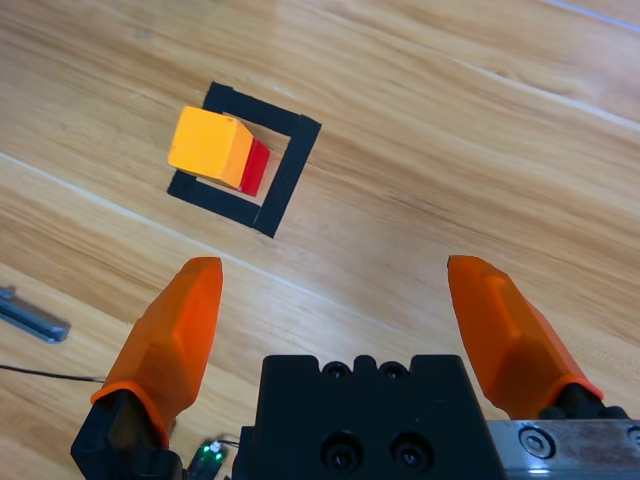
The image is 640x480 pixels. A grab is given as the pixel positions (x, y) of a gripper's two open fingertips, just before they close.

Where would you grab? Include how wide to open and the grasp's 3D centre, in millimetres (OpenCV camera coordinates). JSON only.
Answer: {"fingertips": [[207, 198], [222, 105]], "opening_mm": 67, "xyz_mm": [-75, -69, 279]}

